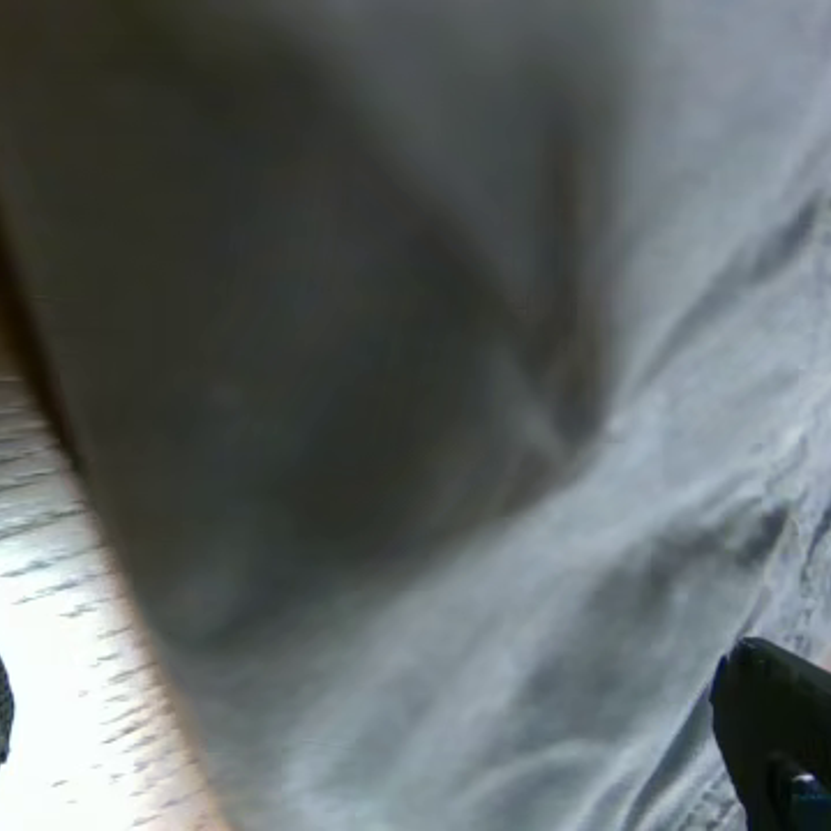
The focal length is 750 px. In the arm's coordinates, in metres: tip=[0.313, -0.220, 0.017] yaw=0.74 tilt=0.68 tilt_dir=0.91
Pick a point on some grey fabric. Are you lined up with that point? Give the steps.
Grey fabric: pixel (532, 287)
Spot straight below the gripper: (247, 589)
Offset right in the picture ≈ 0.060 m
Offset up in the picture ≈ 0.040 m
Picture right, in the arm's axes = (cos(yaw), sin(yaw)) = (cos(0.74), sin(0.74)) = (0.738, 0.674)
Picture up, in the arm's axes = (-sin(yaw), cos(yaw)) = (-0.674, 0.738)
Move = offset right · picture right + offset up · picture up = 0.060 · (0.738, 0.674) + 0.040 · (-0.674, 0.738) = (0.017, 0.070) m
Target = tip + move = (0.313, -0.220) + (0.017, 0.070) = (0.330, -0.150) m
Length of the move = √(0.017² + 0.070²) = 0.072 m
Lined up (within 0.02 m)? 0.072 ≥ 0.02, so no
